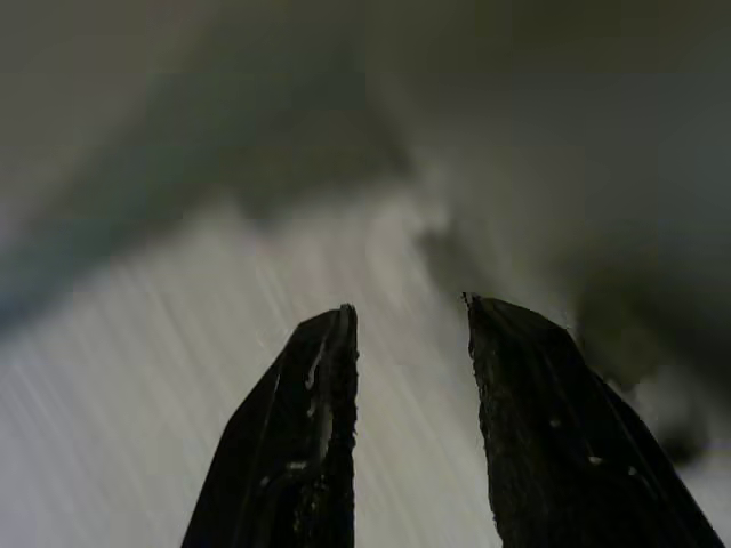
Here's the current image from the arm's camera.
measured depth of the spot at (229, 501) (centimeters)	6
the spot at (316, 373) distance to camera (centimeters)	8
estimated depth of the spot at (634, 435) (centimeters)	6
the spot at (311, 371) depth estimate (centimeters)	8
